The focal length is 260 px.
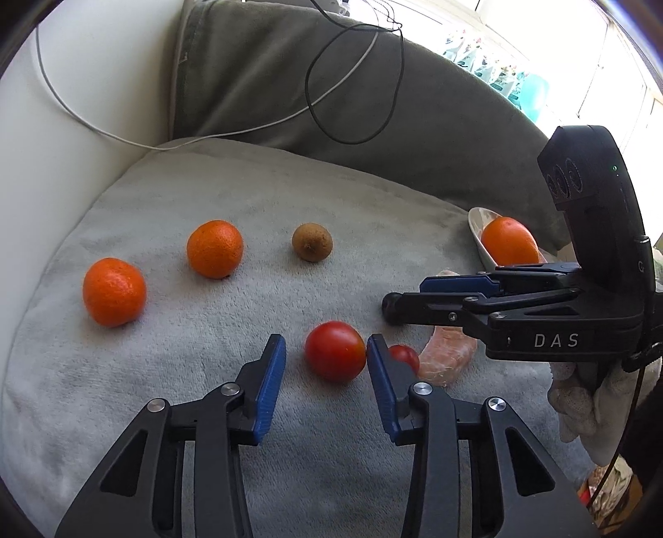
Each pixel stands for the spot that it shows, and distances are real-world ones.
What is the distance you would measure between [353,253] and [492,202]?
0.326 metres

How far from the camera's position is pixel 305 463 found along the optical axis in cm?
9.6

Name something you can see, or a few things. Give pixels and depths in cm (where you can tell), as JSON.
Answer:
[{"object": "brown longan", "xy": [312, 242], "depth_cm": 17.0}, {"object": "smaller red tomato", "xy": [404, 356]}, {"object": "grey blanket", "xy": [159, 359], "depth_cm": 10.6}, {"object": "white panel", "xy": [83, 83]}]

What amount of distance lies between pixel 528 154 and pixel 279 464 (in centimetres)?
49.0

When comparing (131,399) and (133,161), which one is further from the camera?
(133,161)

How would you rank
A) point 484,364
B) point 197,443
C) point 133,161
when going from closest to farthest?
1. point 197,443
2. point 484,364
3. point 133,161

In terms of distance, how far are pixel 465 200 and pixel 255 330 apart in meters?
0.383

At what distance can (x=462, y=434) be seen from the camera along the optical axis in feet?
0.201

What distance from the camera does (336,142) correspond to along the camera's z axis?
29.9 cm

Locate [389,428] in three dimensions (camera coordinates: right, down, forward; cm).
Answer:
(2.0, 4.8, 6.8)

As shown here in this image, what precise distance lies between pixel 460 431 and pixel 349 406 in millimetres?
71

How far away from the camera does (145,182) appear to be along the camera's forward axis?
0.607ft

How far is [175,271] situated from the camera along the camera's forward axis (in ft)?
0.474

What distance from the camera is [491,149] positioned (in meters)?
0.287

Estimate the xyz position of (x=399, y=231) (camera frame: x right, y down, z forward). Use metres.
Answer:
(0.072, -0.044, 0.244)

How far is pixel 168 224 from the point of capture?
0.165 meters

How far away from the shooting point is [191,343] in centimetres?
11.9

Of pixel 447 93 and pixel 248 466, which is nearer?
pixel 248 466
